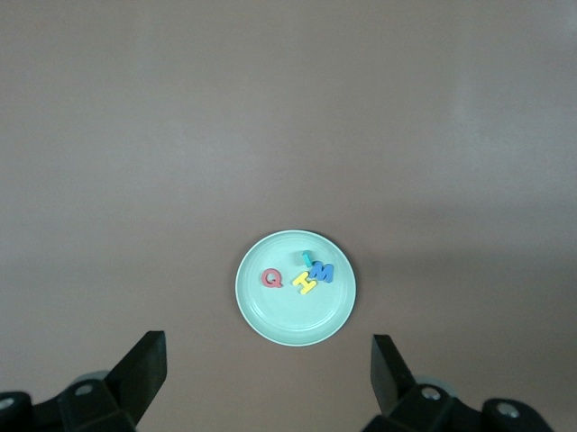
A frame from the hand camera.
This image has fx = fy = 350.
<question>Any idea how wide the round pale mint green plate is in cm?</question>
<answer>Approximately 20.1 cm.</answer>
